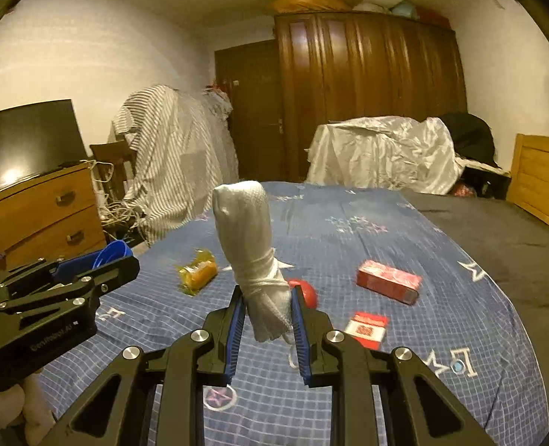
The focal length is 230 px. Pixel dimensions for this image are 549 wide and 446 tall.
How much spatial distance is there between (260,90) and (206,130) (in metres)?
1.048

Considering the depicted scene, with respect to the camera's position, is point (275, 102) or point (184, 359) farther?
point (275, 102)

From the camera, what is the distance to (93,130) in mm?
1091

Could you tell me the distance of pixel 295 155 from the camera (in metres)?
2.088

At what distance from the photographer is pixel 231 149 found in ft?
7.859

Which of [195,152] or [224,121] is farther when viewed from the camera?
[224,121]

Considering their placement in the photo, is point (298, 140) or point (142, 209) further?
point (298, 140)

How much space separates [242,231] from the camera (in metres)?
0.096

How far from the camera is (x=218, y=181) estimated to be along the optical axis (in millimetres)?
1851

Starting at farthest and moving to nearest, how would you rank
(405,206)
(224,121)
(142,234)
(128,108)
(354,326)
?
(224,121), (128,108), (142,234), (405,206), (354,326)

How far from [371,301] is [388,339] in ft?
0.324

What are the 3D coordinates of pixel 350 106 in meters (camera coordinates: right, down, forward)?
(0.686, -1.058, 1.809)

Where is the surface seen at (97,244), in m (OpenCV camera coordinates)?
(-0.859, 0.090, 0.871)

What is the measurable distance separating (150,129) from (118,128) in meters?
0.288

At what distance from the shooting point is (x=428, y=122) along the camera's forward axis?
1.424 metres

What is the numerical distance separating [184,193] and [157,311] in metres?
1.208

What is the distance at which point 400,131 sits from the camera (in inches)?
56.54

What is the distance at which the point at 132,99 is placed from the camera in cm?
128.2

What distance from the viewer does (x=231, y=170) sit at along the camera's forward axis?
2.321 m

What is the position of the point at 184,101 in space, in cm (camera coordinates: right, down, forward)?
(-70.7, -98.9, 156.0)

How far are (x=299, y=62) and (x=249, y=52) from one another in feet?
3.063

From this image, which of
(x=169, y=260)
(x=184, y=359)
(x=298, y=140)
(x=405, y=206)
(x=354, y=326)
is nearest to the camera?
(x=184, y=359)

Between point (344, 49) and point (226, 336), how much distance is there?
2.375 metres
